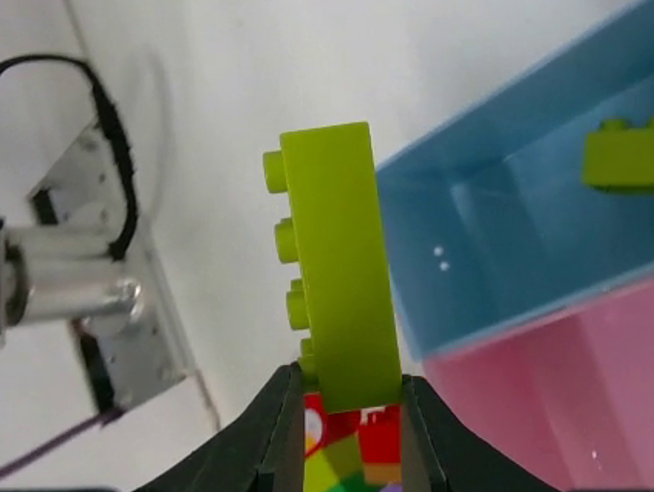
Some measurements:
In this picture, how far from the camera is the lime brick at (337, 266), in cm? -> 13.0
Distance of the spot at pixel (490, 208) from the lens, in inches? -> 10.7
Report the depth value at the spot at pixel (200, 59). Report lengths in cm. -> 39.8
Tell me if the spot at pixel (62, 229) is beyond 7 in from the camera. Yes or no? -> Yes.
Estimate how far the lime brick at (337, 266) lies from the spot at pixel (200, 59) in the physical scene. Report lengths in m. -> 0.305
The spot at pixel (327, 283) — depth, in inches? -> 5.1
